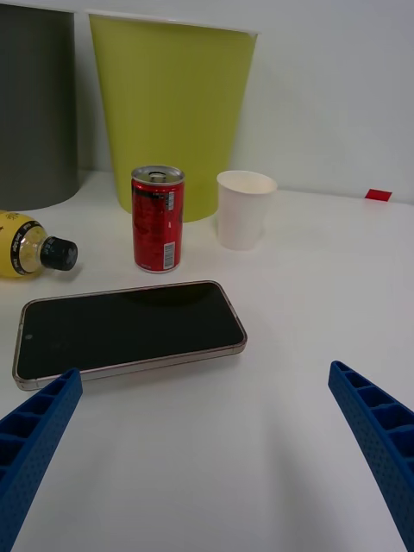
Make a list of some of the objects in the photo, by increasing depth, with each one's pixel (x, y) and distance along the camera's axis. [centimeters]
1. black smartphone: [99, 335]; 25.0 cm
2. red soda can: [157, 191]; 31.6 cm
3. yellow plastic bottle: [26, 247]; 31.9 cm
4. yellow-green trash bin: [172, 92]; 36.5 cm
5. white paper cup: [243, 195]; 37.5 cm
6. dark gray trash bin: [38, 126]; 40.9 cm

